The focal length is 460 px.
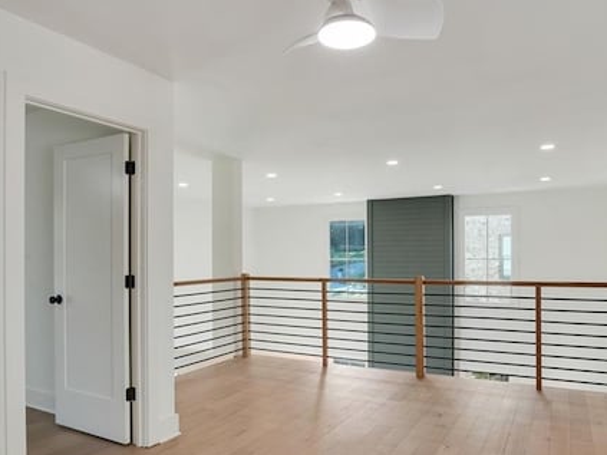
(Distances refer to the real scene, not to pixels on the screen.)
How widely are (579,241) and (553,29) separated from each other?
6180mm

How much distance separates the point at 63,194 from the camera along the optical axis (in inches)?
133

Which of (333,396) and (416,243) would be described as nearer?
(333,396)

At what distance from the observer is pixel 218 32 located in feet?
8.12

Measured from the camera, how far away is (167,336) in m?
3.11

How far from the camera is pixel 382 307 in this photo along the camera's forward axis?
848 centimetres

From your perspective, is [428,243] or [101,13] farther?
[428,243]

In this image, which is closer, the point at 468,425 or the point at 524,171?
the point at 468,425

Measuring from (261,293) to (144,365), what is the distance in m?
7.16

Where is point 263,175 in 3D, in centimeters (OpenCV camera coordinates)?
(-56, -72, 659)

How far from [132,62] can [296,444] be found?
2588 millimetres

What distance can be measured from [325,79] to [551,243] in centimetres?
620

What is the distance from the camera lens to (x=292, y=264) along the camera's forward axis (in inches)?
400

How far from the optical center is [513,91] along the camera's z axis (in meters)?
3.22

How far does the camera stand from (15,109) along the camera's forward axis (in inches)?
91.5

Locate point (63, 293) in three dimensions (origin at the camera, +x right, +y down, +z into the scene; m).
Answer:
(-1.69, 0.47, 3.32)

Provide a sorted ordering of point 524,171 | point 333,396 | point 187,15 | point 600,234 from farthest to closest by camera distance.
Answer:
1. point 600,234
2. point 524,171
3. point 333,396
4. point 187,15

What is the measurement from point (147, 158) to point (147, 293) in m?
0.86

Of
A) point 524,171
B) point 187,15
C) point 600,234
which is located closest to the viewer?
point 187,15

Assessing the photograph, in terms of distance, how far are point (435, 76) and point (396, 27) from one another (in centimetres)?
134

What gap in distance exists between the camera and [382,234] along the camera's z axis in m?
8.77

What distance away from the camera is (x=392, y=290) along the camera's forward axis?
8.46m

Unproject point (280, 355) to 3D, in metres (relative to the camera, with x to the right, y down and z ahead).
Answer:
(-0.30, 1.72, 6.15)
